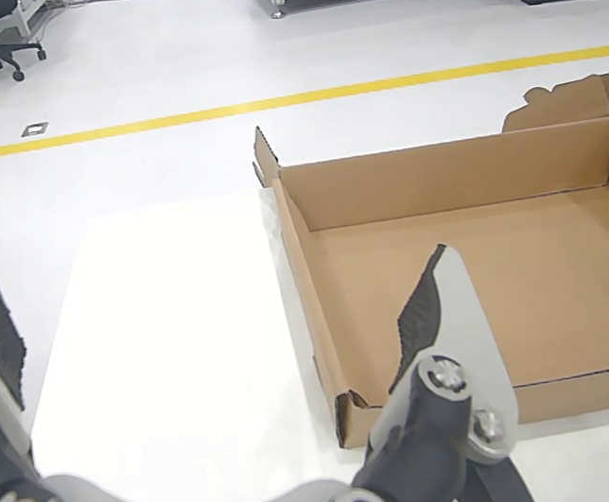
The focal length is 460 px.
<question>Tell me which of pixel <10, 271> and pixel <479, 193> sits nearer to the lens.</question>
<answer>pixel <479, 193></answer>
<question>Find the depth of pixel <164, 323>. (Unit: centimetres)</question>
<answer>roughly 37 centimetres</answer>
<question>Which has the lower depth value, pixel <524, 346> or pixel <523, 16>?</question>
<answer>pixel <524, 346></answer>
<question>Camera-wise, pixel <410, 336> or pixel <363, 128>, which is closer?</question>
<answer>pixel <410, 336></answer>
<question>How distant is pixel <523, 16> from pixel <410, 336>? (Unit: centimetres)</question>
<answer>roughly 307 centimetres</answer>
<question>Estimate how far pixel <164, 323> lies from pixel <524, 346> in the physical scene. (Unit: centimetres)</question>
<answer>roughly 27 centimetres</answer>
<question>What is the Euclidean distance between pixel <479, 193> and pixel <363, 128>? (Unit: centimetres)</question>
<answer>roughly 154 centimetres</answer>
